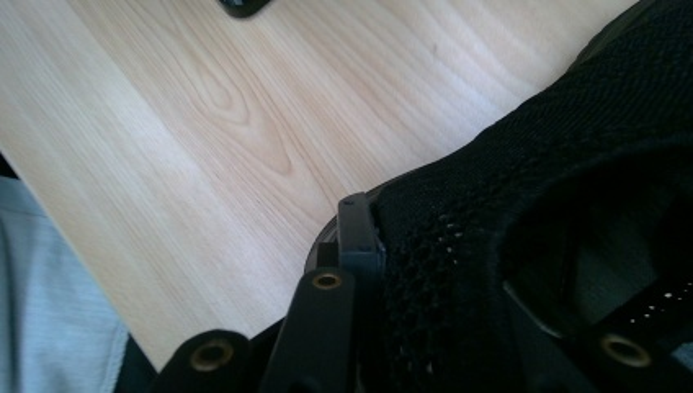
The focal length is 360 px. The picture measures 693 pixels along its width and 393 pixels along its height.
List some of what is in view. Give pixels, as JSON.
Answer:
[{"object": "shoe", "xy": [571, 164]}]

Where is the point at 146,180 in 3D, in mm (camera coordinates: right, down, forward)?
(-109, -8, 193)

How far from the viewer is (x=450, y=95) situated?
0.187m

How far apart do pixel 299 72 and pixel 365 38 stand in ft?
0.132

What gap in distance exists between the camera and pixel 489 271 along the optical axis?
0.230 ft

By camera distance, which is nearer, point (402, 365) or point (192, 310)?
point (402, 365)

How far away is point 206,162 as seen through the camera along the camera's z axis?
0.629 ft

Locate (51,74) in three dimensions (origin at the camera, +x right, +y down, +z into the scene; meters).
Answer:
(-0.171, -0.071, 0.205)

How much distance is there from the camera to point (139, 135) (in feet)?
0.644

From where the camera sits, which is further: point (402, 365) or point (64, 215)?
point (64, 215)

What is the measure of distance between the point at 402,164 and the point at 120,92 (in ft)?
0.538

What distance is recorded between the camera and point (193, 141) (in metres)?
0.193

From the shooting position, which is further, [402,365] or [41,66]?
[41,66]

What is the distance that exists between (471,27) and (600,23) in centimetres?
6.7

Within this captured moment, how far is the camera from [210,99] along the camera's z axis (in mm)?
196

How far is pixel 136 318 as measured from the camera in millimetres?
185

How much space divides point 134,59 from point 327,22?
11.2cm

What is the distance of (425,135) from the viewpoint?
0.609 ft
